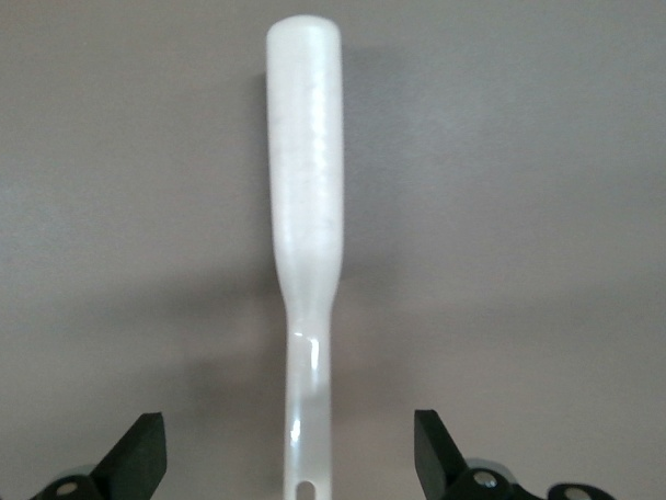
How far would the fingers have to move in a straight line to touch the scoop at (305, 65) in mm?

About 156 mm

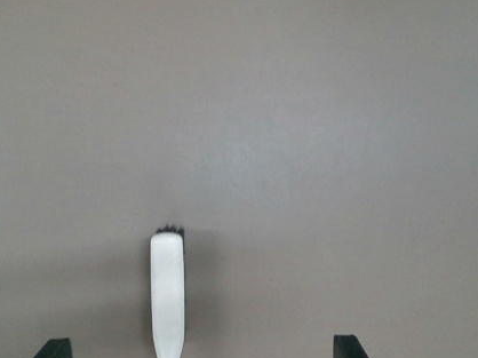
How far would the fingers have to move in a straight line to touch the brush at (167, 243) in mm?

About 355 mm

